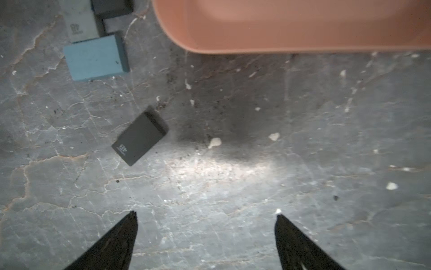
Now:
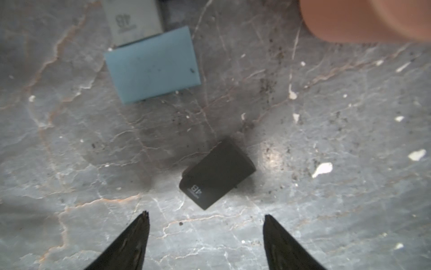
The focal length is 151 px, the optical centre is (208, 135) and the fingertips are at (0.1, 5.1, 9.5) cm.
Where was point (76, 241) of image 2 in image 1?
[36, 193]
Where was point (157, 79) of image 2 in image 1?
[96, 66]
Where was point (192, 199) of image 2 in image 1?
[121, 155]
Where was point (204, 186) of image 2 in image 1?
[129, 146]
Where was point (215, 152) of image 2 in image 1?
[137, 121]
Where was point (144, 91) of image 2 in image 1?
[87, 73]
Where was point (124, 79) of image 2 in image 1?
[75, 64]
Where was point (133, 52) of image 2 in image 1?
[80, 47]
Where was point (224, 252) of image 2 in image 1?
[151, 209]
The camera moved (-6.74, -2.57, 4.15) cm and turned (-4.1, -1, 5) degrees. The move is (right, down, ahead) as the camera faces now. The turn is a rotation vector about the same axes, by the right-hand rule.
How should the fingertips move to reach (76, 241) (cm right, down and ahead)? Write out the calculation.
Match in image 1: (36, 193)
Lens distortion: small
Corrected for the turn = (36, 193) rotated by (4.1, 1, -5) degrees = (51, 194)
Disparity in y = 194 - 241 = -47 px
Pixels from centre = 194 - 135 = 59 px
Depth = (focal length · move down - pixels from centre · move ahead) / disparity = (151 · (-2.57) - 59 · 4.15) / (-47) = (-388.07 - 244.85) / (-47) = -632.92 / (-47) = 13.5 cm
Right of the camera ≈ -11.7 cm
Down from the camera ≈ 8.8 cm
Offset = (right, down, depth) - fingertips = (-11.7, 8.8, 13.5) - (0.1, 5.1, 9.5) = (-11.8, 3.7, 4.0) cm
Between the fingers? no
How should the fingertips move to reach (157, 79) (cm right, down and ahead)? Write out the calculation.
Match in image 1: (96, 66)
Lens distortion: small
Corrected for the turn = (96, 66) rotated by (4.1, 1, -5) degrees = (90, 64)
Disparity in x = 90 - 157 = -67 px
Pixels from centre = 90 - 208 = -118 px
Depth = (focal length · move right - pixels from centre · move ahead) / disparity = (151 · (-6.74) - (-118) · 4.15) / (-67) = (-1017.74 - (-489.7)) / (-67) = -528.04 / (-67) = 7.9 cm
Right of the camera ≈ -2.6 cm
Down from the camera ≈ -2.7 cm
Offset = (right, down, depth) - fingertips = (-2.6, -2.7, 7.9) - (0.1, 5.1, 9.5) = (-2.7, -7.8, -1.6) cm
Between the fingers? no
